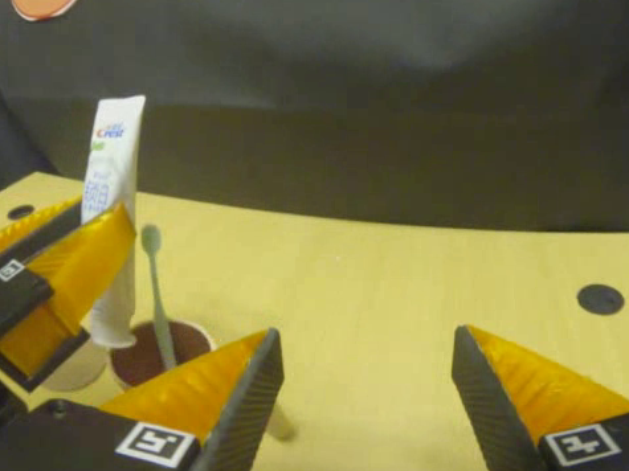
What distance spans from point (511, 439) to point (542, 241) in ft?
1.438

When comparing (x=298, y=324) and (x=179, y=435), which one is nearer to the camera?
(x=179, y=435)

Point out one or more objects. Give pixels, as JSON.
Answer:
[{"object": "toothpaste tube", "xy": [113, 193]}]

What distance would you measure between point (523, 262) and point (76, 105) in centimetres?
69.3

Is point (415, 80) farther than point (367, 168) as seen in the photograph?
No

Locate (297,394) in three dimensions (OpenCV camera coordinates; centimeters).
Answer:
(-1.7, 14.6, 31.9)

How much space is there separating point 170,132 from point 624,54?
1.873 ft

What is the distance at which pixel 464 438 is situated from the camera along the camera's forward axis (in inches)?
10.35

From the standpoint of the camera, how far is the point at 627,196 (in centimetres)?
40.1

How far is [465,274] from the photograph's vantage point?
429mm

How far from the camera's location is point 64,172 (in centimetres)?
71.3

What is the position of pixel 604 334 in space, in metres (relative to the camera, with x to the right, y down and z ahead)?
(0.256, 0.119, 0.316)

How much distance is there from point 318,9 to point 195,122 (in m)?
0.234

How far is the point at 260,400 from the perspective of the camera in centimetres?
12.5

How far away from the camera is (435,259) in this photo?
459 mm

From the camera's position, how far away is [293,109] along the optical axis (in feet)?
1.541

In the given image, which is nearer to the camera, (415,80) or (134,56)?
(415,80)

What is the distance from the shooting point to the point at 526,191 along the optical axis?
0.445 metres
